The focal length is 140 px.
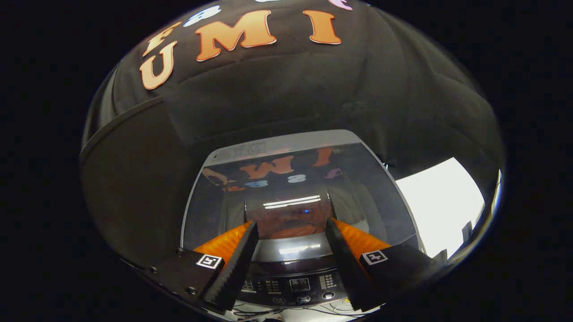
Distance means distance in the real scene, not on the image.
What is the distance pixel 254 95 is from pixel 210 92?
22.5 centimetres

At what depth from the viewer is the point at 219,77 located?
0.480m

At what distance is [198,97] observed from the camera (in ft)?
1.708

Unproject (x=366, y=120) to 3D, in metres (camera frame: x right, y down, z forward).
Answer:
(0.463, -0.306, 0.749)

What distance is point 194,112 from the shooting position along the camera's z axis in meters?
0.573

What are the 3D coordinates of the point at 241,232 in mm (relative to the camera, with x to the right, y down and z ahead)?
(-51, 82, 128)

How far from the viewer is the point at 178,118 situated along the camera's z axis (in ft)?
1.858

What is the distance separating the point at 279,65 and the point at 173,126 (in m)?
0.684

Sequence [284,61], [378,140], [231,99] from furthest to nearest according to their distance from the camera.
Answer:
[378,140] > [231,99] > [284,61]

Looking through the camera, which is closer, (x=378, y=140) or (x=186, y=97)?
(x=186, y=97)

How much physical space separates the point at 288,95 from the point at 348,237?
67.1 cm

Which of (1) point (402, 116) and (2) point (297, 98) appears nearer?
(2) point (297, 98)

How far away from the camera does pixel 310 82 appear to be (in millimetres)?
571

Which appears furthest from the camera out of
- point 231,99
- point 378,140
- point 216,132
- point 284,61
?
point 378,140

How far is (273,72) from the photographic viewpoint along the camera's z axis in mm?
514

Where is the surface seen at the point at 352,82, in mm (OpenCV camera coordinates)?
(325, -490, 584)

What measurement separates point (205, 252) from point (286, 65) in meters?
0.726

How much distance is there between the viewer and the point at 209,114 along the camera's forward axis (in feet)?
1.961

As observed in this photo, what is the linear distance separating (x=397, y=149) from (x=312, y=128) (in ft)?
2.530

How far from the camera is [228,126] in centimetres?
66.3

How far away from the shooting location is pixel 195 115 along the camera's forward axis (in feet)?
1.915

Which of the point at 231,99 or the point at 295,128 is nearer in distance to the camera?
the point at 231,99

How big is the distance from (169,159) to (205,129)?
0.416 m
